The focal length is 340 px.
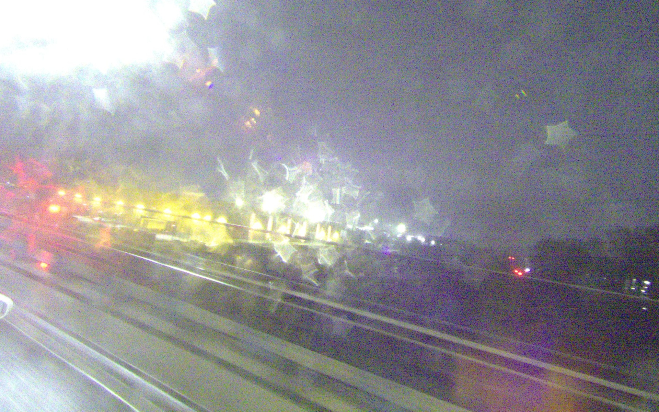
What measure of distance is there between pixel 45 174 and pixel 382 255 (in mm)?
8881

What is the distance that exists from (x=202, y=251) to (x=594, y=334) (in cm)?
6342

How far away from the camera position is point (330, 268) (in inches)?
234

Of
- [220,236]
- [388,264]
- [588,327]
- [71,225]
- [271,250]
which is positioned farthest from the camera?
[588,327]

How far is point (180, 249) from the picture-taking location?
7855 millimetres

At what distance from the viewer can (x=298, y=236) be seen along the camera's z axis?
245 inches

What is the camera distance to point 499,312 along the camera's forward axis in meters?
60.1

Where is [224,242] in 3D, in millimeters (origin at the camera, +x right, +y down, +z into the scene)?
(-2273, 559, 7210)

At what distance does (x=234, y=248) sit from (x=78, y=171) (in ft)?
23.9

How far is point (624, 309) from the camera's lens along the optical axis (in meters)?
4.04

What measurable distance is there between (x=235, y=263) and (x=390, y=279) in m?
3.40

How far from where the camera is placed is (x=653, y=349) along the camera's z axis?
162 feet

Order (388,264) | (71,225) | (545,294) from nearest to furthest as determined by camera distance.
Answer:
(545,294) → (388,264) → (71,225)

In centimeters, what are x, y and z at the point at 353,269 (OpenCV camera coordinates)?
(38, 89, 575)

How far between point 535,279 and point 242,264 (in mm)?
5174

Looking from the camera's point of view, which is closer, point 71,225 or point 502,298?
point 502,298

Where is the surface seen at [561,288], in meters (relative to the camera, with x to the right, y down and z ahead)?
(2.92, 0.89, 4.30)

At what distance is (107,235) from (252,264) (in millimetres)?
5101

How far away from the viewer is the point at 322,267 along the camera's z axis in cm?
599

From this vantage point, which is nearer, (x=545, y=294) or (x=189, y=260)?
(x=545, y=294)

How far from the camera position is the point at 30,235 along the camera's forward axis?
500cm

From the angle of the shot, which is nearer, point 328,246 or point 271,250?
point 328,246

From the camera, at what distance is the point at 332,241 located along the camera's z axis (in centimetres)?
596
